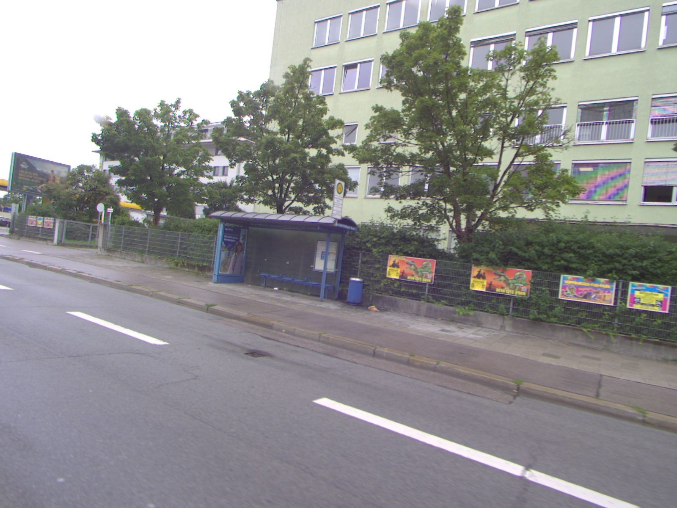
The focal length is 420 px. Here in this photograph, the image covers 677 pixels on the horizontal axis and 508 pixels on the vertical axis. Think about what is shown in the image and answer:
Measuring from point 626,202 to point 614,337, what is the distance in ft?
36.6

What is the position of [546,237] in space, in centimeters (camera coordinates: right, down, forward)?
(554, -41, 1094)

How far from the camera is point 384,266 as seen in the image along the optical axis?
44.9ft

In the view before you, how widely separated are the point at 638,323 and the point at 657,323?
424mm

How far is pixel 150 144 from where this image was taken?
19966 millimetres

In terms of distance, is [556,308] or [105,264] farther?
[105,264]

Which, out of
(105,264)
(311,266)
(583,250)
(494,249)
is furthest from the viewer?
(105,264)

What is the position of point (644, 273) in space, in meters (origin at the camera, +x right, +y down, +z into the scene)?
(7.45, 0.45, 9.88)

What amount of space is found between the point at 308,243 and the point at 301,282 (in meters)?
1.76

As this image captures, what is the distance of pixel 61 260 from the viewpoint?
758 inches

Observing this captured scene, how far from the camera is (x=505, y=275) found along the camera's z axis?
11.4 m

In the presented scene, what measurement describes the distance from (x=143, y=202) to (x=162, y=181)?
87.1 inches

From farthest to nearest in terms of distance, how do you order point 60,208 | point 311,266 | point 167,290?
point 60,208 > point 311,266 > point 167,290

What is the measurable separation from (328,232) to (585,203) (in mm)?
13043

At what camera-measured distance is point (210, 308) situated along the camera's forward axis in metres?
10.7

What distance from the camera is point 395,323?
1110 centimetres

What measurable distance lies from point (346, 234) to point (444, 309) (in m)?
4.68

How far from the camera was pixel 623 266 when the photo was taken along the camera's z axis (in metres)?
10.0

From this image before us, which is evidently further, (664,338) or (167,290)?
(167,290)

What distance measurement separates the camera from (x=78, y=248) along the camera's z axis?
27.9 meters

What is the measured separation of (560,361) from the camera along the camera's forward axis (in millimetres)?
8249

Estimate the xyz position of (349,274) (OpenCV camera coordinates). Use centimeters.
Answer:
(39, 69, 1466)

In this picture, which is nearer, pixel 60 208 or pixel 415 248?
pixel 415 248
